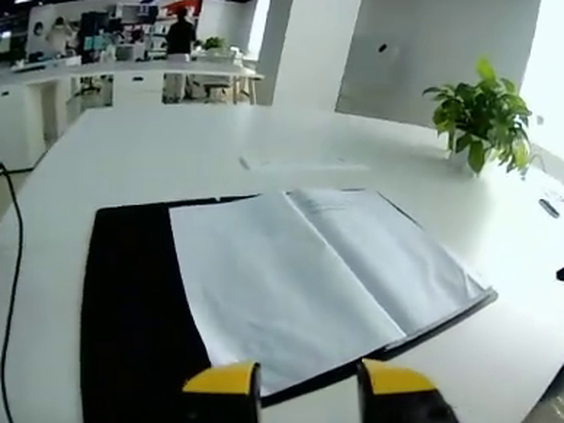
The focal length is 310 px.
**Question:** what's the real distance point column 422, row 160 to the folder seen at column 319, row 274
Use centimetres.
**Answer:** 69.8 cm.

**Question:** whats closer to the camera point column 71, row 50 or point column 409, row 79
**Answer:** Point column 409, row 79.

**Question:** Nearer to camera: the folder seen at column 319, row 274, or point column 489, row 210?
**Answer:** The folder seen at column 319, row 274.

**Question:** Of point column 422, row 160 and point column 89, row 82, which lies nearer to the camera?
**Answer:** Point column 422, row 160.

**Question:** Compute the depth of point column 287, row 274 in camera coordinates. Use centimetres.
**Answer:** 33.1 cm.

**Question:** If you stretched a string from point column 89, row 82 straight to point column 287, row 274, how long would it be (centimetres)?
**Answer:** 589.5 cm.

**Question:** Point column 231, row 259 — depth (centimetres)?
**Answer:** 34.4 cm.

